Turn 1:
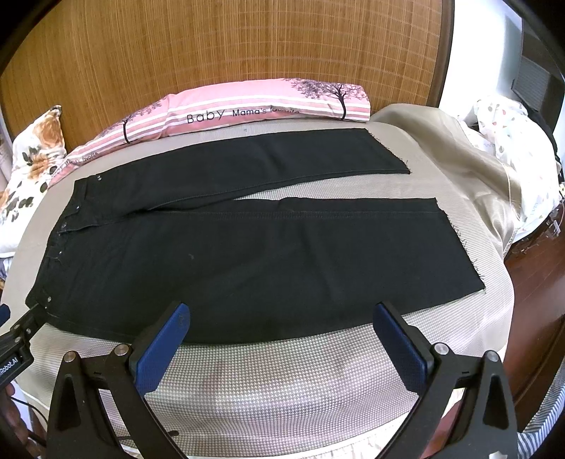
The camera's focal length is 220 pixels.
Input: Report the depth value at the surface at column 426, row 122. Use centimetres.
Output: About 48.8cm.
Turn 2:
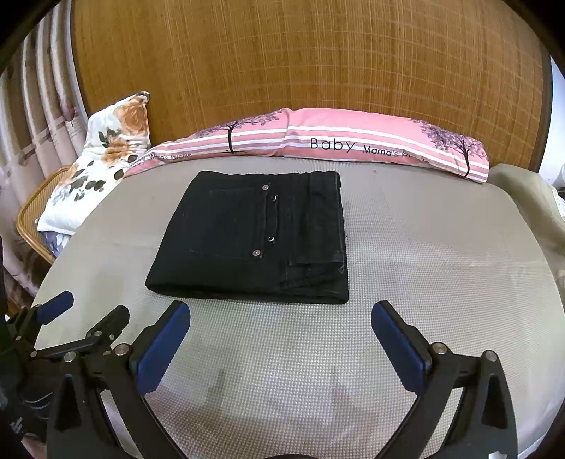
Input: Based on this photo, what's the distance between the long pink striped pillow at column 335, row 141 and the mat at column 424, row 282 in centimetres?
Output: About 32.8cm.
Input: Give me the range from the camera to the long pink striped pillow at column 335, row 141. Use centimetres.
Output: About 41.8cm.
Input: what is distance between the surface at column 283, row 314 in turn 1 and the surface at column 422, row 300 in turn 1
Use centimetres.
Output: About 17.1cm.
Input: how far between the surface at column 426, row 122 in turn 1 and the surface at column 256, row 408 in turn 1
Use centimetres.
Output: About 77.3cm.
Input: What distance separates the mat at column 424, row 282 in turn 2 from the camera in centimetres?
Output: About 23.6cm.
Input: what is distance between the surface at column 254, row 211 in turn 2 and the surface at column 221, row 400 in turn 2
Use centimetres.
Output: About 23.8cm.
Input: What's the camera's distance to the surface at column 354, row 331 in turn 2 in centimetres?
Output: About 21.0cm.
